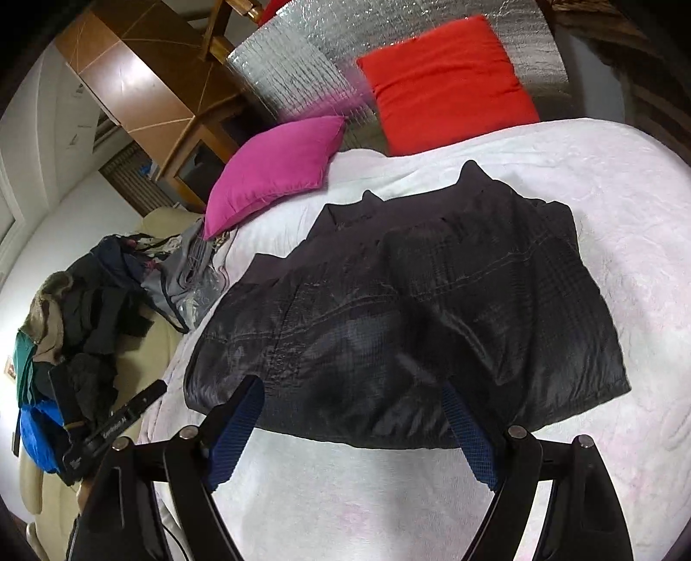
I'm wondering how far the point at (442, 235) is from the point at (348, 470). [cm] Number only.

21.9

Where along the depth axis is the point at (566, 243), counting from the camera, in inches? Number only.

5.9

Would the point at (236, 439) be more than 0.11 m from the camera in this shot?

No.

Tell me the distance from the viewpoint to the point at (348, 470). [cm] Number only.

19.7

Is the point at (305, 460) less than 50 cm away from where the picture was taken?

Yes.

